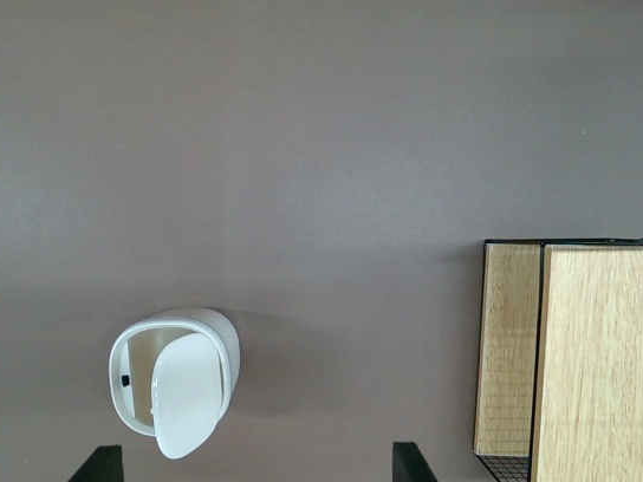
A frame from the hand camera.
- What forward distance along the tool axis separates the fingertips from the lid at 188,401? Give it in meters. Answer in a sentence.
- Measured along the approach axis, the fingertips are short of the lid at 188,401 by 0.274 m.
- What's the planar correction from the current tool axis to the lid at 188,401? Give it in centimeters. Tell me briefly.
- Go 9.1 cm left and 9.5 cm down.
